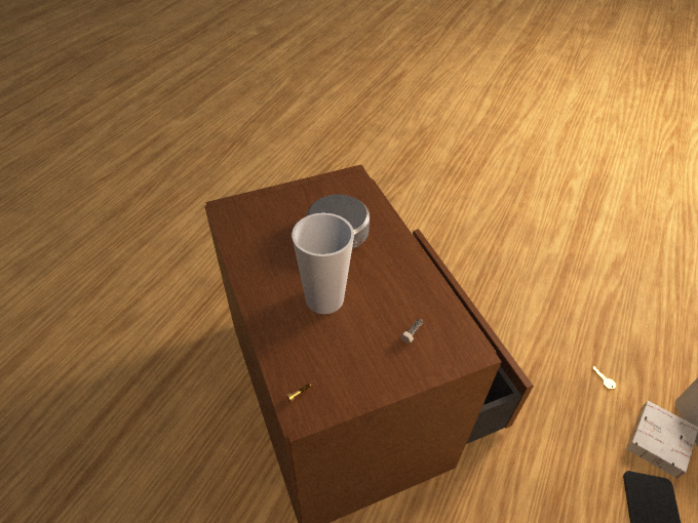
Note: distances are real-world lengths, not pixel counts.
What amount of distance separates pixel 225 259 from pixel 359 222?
18.3 centimetres

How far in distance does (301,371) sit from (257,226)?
0.797 feet

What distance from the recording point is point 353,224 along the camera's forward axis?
684 millimetres

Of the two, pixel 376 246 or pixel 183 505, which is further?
pixel 183 505

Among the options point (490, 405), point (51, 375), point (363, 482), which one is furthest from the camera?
point (51, 375)

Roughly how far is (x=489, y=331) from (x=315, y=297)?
33.6 centimetres

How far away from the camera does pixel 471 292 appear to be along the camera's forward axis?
105.0 centimetres

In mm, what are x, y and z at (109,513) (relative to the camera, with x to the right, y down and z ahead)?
(-347, 365, 756)

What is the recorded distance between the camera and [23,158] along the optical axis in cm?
132.5

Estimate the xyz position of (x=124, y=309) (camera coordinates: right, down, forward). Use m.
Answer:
(-0.432, 0.092, 1.006)

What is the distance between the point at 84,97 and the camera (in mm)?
1527

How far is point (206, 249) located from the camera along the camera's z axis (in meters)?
1.118

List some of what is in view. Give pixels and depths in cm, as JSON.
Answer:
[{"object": "box", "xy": [662, 439], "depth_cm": 82.1}, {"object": "cup", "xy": [323, 269], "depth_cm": 55.6}]

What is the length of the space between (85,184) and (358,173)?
79.2 cm

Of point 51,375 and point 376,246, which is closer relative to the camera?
point 376,246

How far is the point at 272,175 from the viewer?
4.244ft

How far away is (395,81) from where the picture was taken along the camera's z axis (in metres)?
1.622

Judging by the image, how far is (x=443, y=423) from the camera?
2.136 ft
